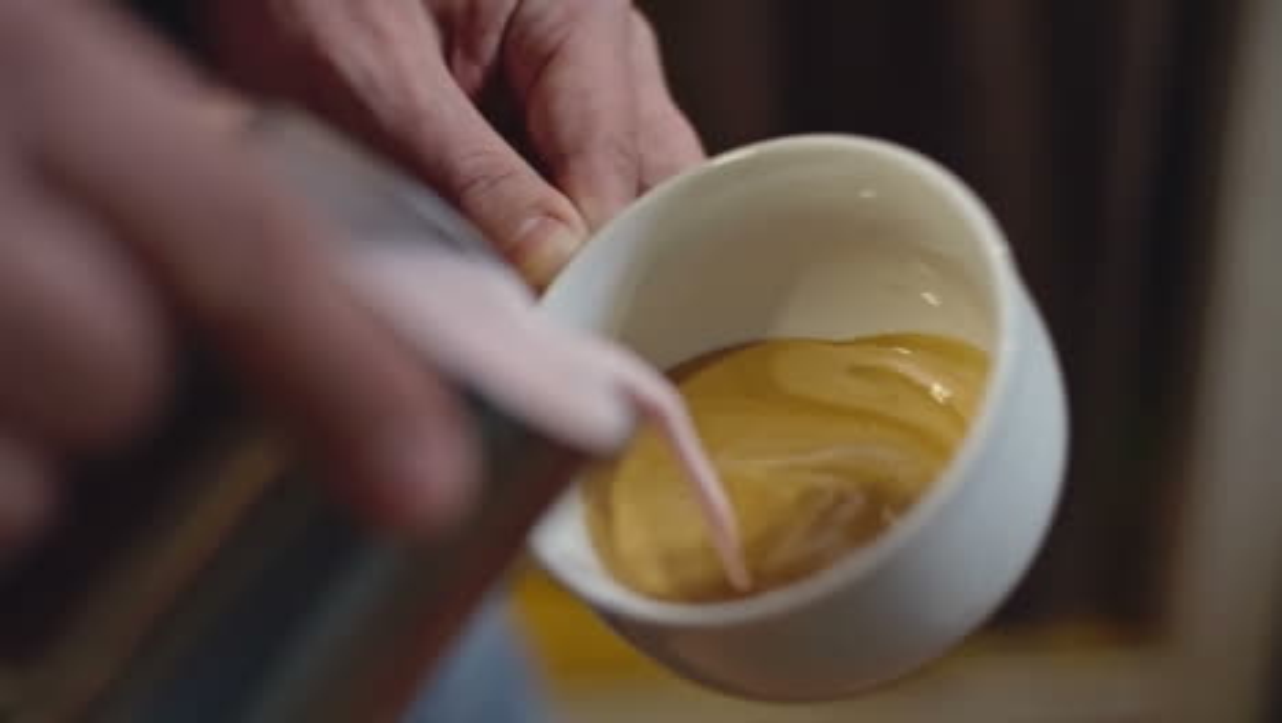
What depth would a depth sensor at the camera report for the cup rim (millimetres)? 517mm
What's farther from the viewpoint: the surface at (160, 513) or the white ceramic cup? the white ceramic cup
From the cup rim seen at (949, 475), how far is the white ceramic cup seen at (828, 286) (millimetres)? 92mm
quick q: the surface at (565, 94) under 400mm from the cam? no
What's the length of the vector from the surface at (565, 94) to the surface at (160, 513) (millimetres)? 265mm
